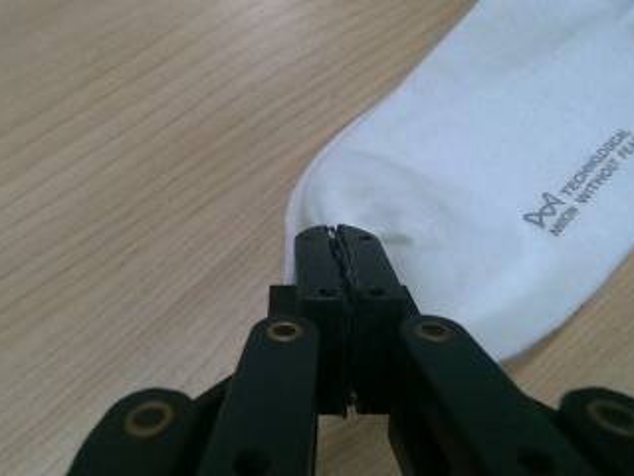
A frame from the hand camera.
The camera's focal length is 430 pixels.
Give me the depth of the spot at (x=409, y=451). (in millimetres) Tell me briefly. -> Somewhere near 71mm.
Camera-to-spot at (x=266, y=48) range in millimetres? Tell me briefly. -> It's about 166mm away.
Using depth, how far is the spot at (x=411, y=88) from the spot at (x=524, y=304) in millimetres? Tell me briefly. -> I'd say 81mm.
